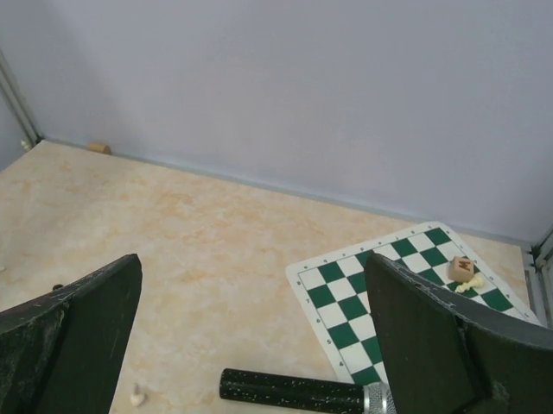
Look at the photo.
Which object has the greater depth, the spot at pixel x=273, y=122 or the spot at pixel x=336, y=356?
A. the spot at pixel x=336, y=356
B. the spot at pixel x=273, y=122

B

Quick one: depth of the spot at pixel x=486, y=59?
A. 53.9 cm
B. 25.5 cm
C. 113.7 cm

A

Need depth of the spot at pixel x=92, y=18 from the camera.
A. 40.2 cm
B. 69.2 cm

B

